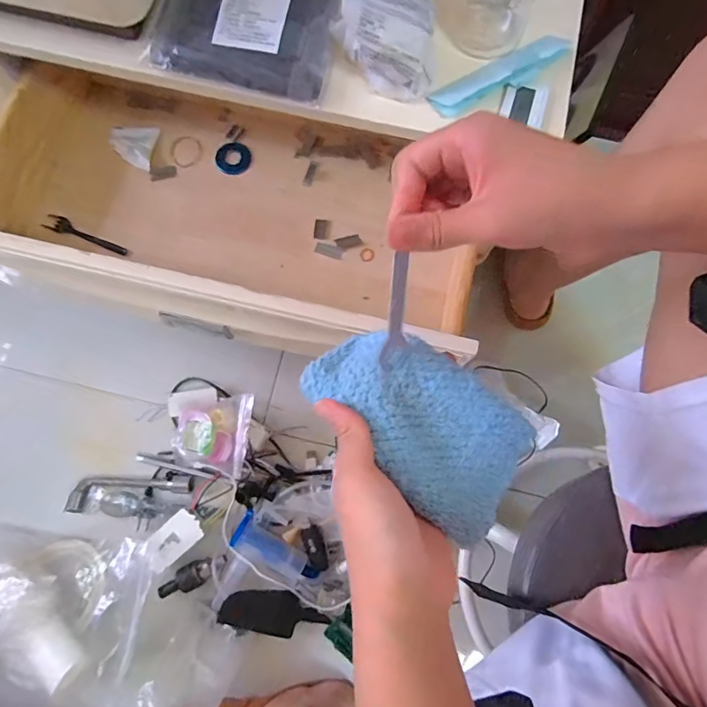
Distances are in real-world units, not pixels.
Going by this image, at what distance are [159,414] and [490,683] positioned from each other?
531 mm

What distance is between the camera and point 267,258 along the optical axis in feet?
1.770

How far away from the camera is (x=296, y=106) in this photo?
422 mm

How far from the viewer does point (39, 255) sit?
1.367ft

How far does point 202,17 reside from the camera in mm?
415

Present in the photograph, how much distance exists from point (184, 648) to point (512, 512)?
1.534 feet

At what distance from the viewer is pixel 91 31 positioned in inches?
16.71

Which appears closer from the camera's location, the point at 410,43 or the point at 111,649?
the point at 410,43

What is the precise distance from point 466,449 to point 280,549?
0.425 meters

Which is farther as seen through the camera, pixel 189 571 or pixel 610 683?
pixel 189 571

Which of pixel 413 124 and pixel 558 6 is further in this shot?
pixel 558 6

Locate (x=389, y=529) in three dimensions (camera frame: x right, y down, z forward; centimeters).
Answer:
(1.7, 8.3, 21.1)

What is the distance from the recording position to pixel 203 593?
23.67 inches

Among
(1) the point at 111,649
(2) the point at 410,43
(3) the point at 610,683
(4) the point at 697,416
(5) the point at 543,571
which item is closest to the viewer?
(3) the point at 610,683

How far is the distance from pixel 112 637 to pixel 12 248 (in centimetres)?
46.0

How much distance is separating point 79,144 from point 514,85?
49.5cm

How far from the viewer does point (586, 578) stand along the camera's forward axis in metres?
0.424

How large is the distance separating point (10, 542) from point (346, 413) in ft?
2.014

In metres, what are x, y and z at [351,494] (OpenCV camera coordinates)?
(-0.001, 0.070, 0.221)

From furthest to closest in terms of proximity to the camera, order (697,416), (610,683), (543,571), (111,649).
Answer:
1. (111,649)
2. (543,571)
3. (697,416)
4. (610,683)

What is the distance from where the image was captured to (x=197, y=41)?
41.2 centimetres

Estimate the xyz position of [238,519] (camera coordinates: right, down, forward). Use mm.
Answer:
(-162, 232, 627)

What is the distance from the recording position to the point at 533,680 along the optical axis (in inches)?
13.18
